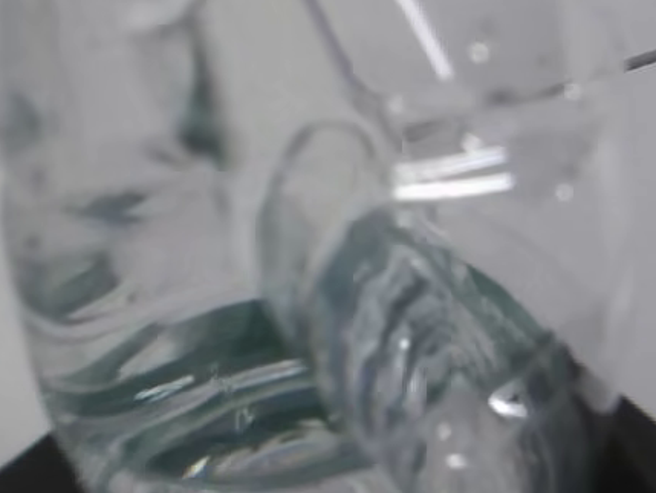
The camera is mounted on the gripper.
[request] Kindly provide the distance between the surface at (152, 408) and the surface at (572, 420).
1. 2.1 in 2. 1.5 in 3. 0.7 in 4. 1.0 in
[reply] 1
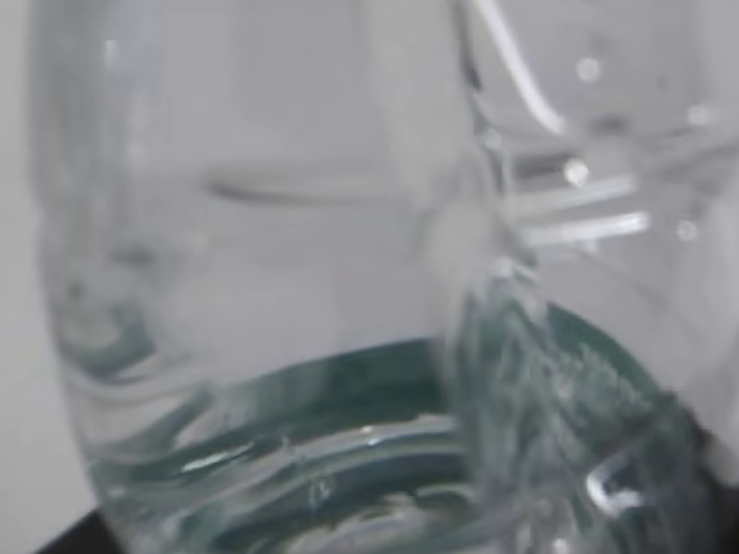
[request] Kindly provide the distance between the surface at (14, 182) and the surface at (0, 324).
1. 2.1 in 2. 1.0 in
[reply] 1
